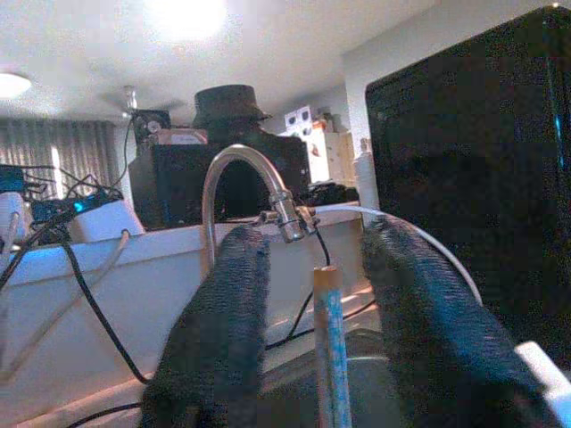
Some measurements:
From this vantage point, how far off is the faucet at (211,201)?
(A) 506mm (B) 259mm
Answer:
A
From the viewpoint of this shot, is the spot at (102,187) under 970mm away?
(A) Yes (B) No
Answer:
A
Work out how far the spot at (177,212) is from the camera's viewpoint.
(A) 631mm (B) 377mm
Answer:
A
How far does the spot at (517,169) lie from the point of view of this shot?
(A) 476mm (B) 141mm (C) 260mm (D) 874mm
Answer:
A
